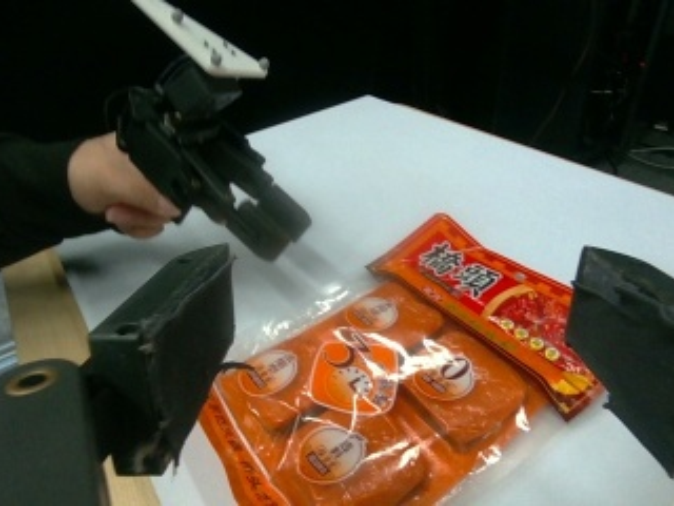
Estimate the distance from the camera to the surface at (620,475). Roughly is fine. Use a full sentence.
The range from the camera to the surface at (620,475) is 23 cm.
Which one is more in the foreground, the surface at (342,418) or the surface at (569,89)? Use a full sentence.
Between the surface at (569,89) and the surface at (342,418), the nearer to the camera turns out to be the surface at (342,418).
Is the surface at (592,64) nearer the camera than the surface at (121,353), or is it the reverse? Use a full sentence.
Between the surface at (592,64) and the surface at (121,353), the one more in the foreground is the surface at (121,353).
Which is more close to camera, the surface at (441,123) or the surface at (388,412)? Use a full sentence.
Between the surface at (441,123) and the surface at (388,412), the one more in the foreground is the surface at (388,412).
